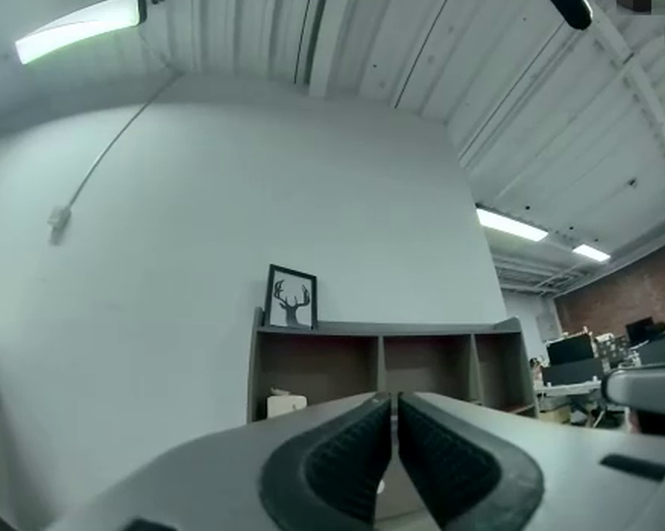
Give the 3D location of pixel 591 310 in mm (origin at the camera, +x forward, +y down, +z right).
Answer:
(2965, 969, 5575)

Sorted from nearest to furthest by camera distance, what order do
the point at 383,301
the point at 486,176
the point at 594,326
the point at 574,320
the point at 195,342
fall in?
the point at 195,342
the point at 383,301
the point at 486,176
the point at 594,326
the point at 574,320

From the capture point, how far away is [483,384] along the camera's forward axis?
2.140 feet

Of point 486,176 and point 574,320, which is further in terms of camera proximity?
point 574,320

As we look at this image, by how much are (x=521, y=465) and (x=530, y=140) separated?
2.429 meters

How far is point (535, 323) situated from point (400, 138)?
191.15 inches

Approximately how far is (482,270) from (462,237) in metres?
0.192

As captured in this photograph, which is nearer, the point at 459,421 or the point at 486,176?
the point at 459,421

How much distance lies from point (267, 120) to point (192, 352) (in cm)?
113.1

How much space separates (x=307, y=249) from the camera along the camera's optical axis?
2.674ft

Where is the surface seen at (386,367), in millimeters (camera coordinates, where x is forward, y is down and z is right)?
(643, 313, 154)

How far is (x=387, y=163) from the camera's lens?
1.131 metres

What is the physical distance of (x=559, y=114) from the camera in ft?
3.571

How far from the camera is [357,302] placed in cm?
75.0

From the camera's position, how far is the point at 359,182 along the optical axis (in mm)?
1017

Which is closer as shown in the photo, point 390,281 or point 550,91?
point 390,281

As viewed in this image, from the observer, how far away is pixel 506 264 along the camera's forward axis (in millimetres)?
3163

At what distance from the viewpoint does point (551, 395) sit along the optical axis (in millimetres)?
1706

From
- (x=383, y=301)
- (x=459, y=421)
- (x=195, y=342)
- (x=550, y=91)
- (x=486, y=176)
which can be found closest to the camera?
(x=459, y=421)

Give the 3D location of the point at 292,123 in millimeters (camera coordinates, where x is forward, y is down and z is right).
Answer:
(1154, -756, -242)

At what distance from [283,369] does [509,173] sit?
2.518 metres

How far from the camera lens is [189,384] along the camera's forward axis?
56.5 cm

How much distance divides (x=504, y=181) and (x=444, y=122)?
3.325 ft
